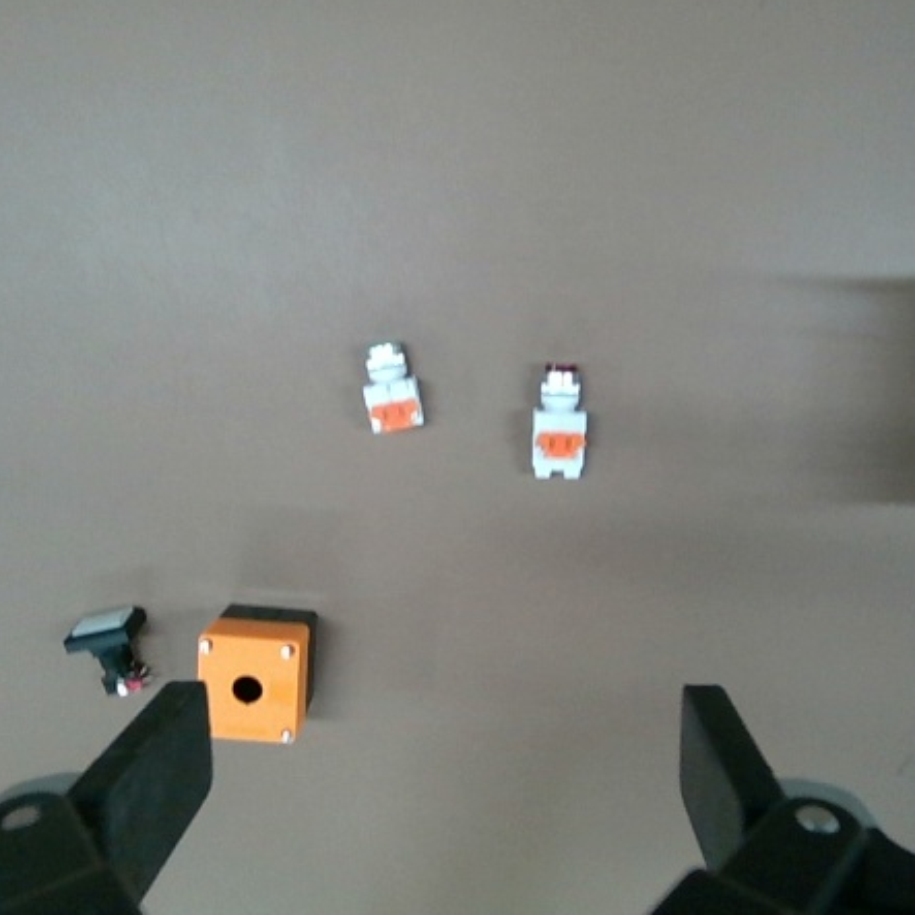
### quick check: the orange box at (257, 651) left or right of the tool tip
Left

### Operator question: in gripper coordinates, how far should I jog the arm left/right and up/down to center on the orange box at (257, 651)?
Left by 159 mm, down by 130 mm

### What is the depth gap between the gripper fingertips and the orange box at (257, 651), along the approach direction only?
About 388 mm

